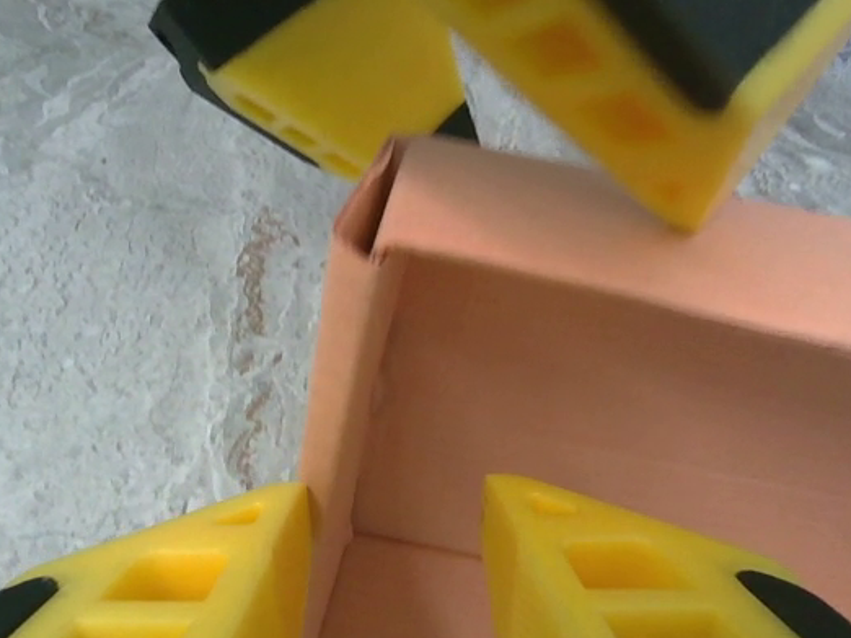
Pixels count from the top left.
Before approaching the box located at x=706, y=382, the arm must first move 2.3 in right and 0.1 in up.
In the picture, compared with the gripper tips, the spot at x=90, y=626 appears lower.
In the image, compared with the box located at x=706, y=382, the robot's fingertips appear lower.
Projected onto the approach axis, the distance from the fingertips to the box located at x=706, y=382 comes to 1.1 in.
